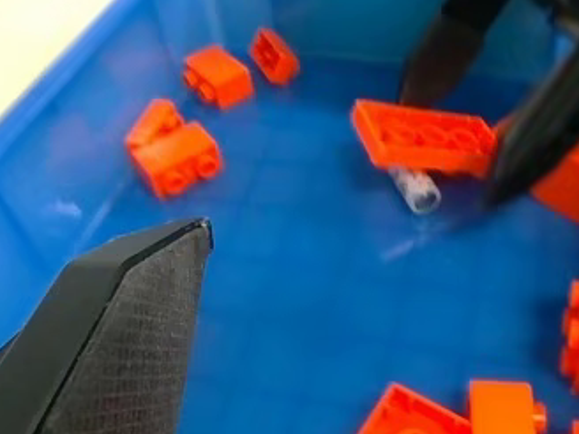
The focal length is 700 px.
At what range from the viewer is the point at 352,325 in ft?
0.783

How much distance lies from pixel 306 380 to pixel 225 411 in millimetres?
27

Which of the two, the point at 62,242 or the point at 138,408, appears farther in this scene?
the point at 62,242

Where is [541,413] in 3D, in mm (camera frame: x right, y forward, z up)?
(74, 196, -58)

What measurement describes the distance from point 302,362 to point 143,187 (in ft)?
0.355

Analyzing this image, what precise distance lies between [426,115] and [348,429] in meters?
0.128

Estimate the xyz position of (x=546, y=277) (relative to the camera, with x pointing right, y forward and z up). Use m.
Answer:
(0.093, 0.241, -0.022)

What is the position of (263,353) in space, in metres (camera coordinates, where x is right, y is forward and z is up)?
(-0.008, 0.235, -0.045)

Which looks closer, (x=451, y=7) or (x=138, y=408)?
(x=138, y=408)

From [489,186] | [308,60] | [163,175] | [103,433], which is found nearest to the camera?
[103,433]

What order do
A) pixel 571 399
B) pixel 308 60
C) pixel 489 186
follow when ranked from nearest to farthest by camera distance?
1. pixel 571 399
2. pixel 489 186
3. pixel 308 60

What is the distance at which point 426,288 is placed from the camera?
24.5cm

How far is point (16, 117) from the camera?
0.243 metres

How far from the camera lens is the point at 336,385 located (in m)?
0.223

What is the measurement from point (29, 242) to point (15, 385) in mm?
194

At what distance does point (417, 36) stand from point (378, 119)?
0.259 feet

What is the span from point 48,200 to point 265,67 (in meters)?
0.128

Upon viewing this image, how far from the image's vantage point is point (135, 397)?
3.03 inches

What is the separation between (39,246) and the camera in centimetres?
25.5

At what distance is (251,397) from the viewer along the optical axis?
22.4 cm

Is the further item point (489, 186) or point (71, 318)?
point (489, 186)

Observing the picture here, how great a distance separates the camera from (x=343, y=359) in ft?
0.755

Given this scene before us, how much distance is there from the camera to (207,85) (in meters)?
0.323
